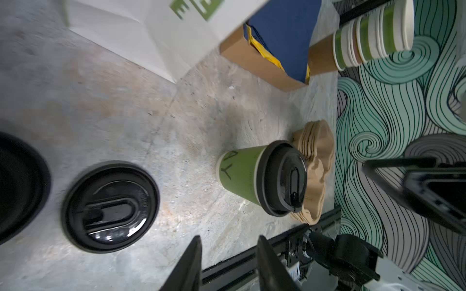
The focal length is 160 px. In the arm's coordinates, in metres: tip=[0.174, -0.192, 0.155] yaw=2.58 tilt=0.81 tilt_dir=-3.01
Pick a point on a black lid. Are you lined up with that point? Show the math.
Black lid: at (282, 169)
Where the gripper would land if it went straight down: (156, 196)
Offset right in the picture ≈ 0.102 m
Offset up in the picture ≈ 0.033 m
Picture right, in the arm's axes = (cos(yaw), sin(yaw)) = (cos(2.58), sin(2.58)) = (-0.846, 0.533)
Picture up, in the arm's axes = (-sin(yaw), cos(yaw)) = (-0.533, -0.846)
Move = offset right × picture right + offset up × picture up = 0.102 × (-0.846, 0.533) + 0.033 × (-0.533, -0.846) = (-0.104, 0.026) m
New position = tip + move = (0.174, -0.192) + (-0.104, 0.026) = (0.070, -0.166) m
Length of the move = √((-0.104)² + 0.026²) = 0.107 m
Lined up (within 0.02 m)? 0.107 ≥ 0.02, so no
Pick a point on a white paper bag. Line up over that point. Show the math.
White paper bag: at (162, 33)
Where the gripper would land if it went straight down: (156, 196)
Offset right in the picture ≈ -0.011 m (measured parallel to the ground, though from here the point appears right of the landing spot)
Offset up in the picture ≈ 0.155 m
Picture right, in the arm's axes = (cos(yaw), sin(yaw)) = (cos(2.58), sin(2.58)) = (-0.846, 0.533)
Picture up, in the arm's axes = (-sin(yaw), cos(yaw)) = (-0.533, -0.846)
Move = offset right × picture right + offset up × picture up = -0.011 × (-0.846, 0.533) + 0.155 × (-0.533, -0.846) = (-0.073, -0.137) m
New position = tip + move = (0.174, -0.192) + (-0.073, -0.137) = (0.101, -0.329) m
Length of the move = √((-0.073)² + (-0.137)²) = 0.155 m
Lined up before moving (within 0.02 m)? 0.155 ≥ 0.02, so no
